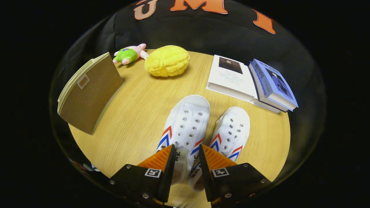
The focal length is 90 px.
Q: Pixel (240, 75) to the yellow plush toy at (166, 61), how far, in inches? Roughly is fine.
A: Roughly 9 in in a straight line.
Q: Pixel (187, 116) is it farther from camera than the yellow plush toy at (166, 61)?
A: No.
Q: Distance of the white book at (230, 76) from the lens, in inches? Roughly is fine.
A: Depth: 10 in.
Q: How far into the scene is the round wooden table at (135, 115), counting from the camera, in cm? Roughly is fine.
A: It's about 23 cm away.
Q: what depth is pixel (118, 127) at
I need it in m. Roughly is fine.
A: 0.21 m from the camera.
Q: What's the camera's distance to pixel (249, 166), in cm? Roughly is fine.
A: It's roughly 6 cm from the lens.
